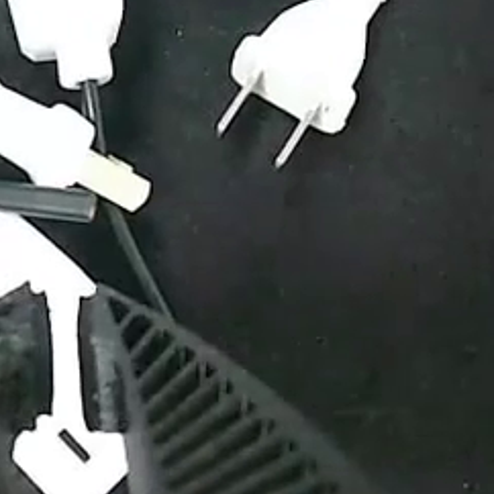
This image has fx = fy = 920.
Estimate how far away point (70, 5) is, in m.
0.160
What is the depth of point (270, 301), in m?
0.181
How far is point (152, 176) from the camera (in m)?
0.182
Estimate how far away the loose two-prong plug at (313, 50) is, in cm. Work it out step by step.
Real size ≈ 2.0 cm
Endpoints: (260, 33), (362, 67)
Size in pixels = sqrt((362 - 260)^2 + (67 - 33)^2) = 108 px
Distance from the camera = focal length * real size / size in pixels = 920 * 2.0 / 108 = 17.0 cm
